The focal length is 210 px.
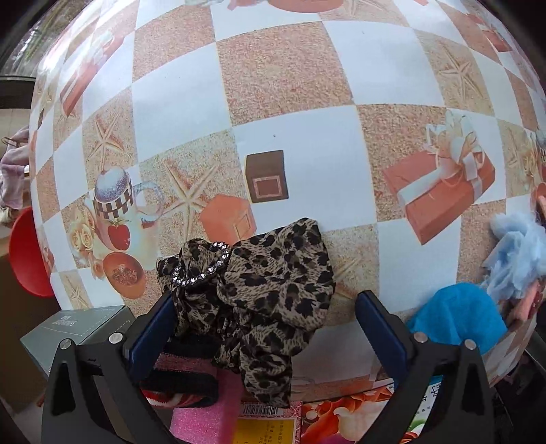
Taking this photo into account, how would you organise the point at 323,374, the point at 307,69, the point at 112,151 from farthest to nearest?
the point at 323,374
the point at 112,151
the point at 307,69

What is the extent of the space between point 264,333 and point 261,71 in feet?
0.42

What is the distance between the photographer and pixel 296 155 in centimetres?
9.9

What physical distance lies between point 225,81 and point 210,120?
25 millimetres

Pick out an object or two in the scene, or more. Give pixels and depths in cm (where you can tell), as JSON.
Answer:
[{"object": "leopard-print scarf", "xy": [259, 294], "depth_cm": 8.4}, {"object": "grey box", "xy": [82, 328]}, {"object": "rhinestone ring", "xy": [201, 270]}, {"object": "checked tablecloth", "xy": [290, 75], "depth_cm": 8.7}, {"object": "pink glitter foam block", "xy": [201, 410]}]

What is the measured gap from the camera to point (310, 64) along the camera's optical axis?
84 mm

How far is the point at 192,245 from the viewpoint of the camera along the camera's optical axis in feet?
0.35

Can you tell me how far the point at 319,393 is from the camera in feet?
0.46

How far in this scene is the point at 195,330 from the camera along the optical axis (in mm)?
107

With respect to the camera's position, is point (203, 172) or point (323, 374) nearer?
point (203, 172)

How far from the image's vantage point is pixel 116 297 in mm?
146

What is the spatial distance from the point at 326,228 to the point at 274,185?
3.5 cm

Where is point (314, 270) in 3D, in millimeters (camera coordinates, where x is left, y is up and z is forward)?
(-21, -17, 92)

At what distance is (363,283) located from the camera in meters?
0.11

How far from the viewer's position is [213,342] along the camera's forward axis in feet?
0.35

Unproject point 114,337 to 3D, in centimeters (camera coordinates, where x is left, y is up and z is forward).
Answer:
(6.5, -4.4, 6.3)

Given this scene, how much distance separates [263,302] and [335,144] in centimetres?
8.1

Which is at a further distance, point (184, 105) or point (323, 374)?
point (323, 374)
